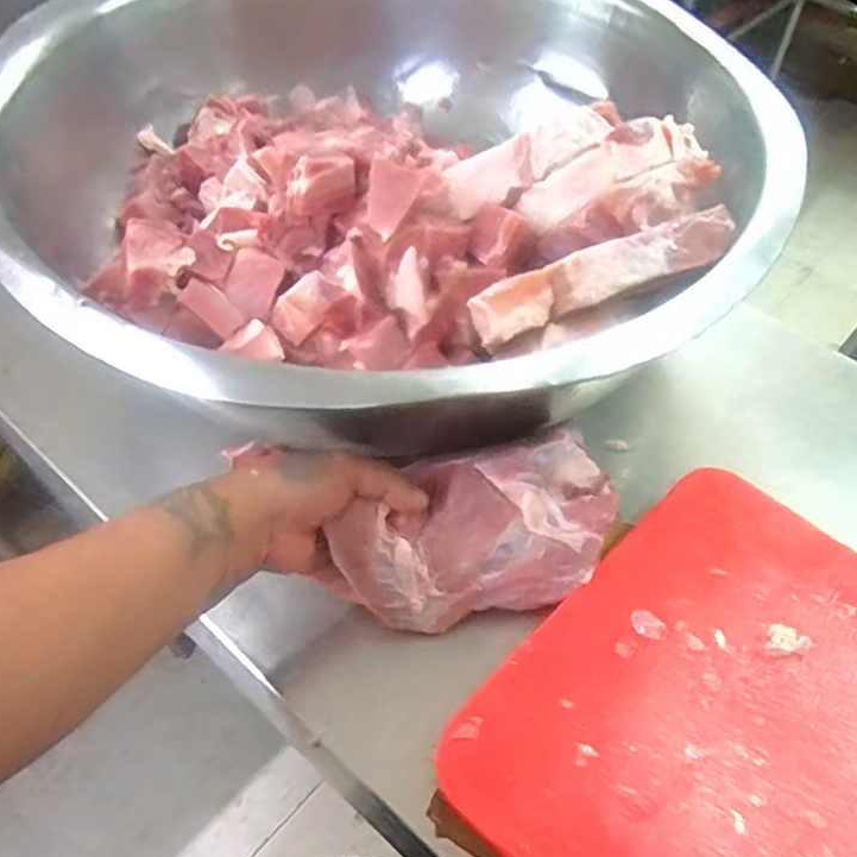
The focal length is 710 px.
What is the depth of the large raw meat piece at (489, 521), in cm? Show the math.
Opposite edges: (325, 575), (619, 500)
True size: about 21.4 cm
Apparent size = sqrt((619 - 325)^2 + (575 - 500)^2) = 303 px
Distance = focal length * true size / apparent size = 710 * 21.4 / 303 = 50.1 cm
